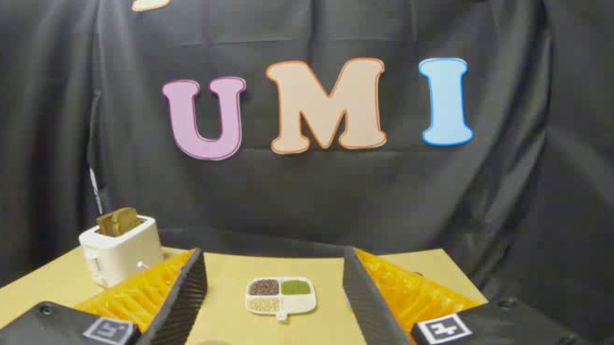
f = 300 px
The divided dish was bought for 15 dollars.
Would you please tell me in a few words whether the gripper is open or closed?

It is open.

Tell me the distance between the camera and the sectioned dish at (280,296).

~62.0cm

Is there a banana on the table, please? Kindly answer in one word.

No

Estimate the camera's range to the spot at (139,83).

~92.2cm

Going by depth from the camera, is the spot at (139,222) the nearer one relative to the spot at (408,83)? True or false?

true

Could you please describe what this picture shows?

A gripper with orange and black fingers is held over a pale yellow table with a white toaster and a small divided dish, in front of a black curtain with colourful letters on it.

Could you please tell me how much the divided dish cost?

The divided dish cost 15 dollars.

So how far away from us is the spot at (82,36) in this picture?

~82.3cm

